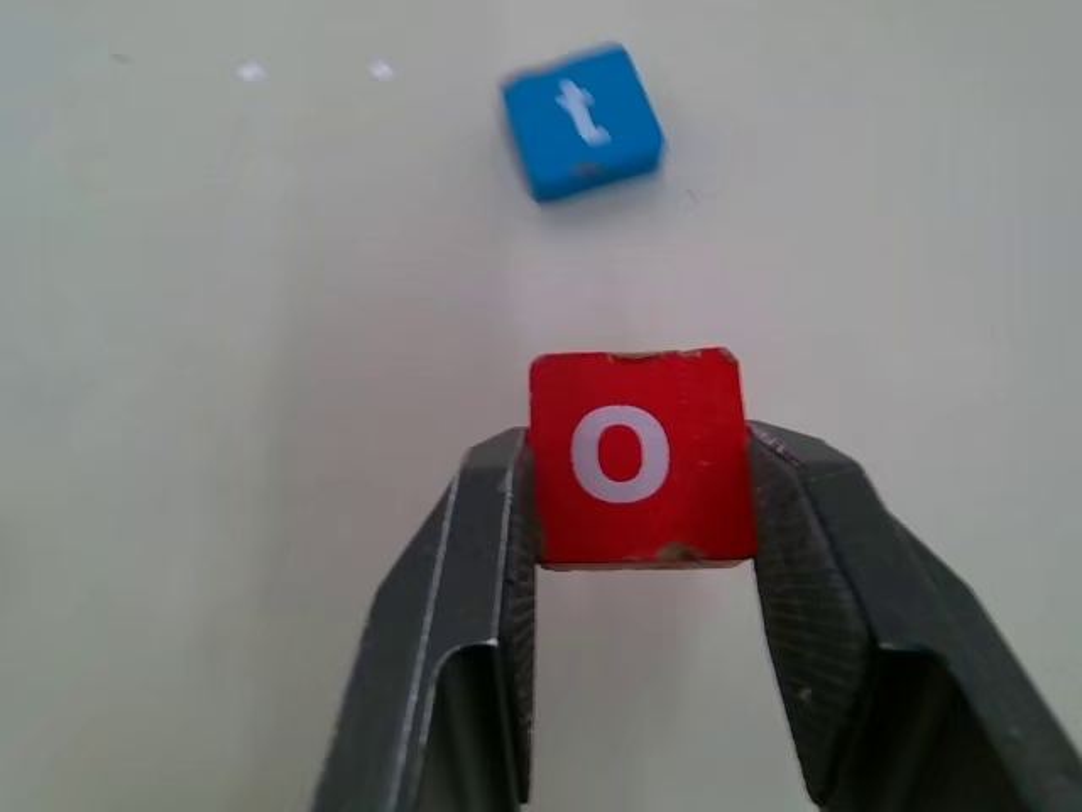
How wide is the blue tile at (582, 119), so I know how far to open the claw? About 3.2 cm.
In three-dimensional space, how far apart are the blue tile at (582, 119) and the red tile at (638, 454)? About 9.5 cm.
Quick one: depth of the blue tile at (582, 119)? About 15.4 cm.
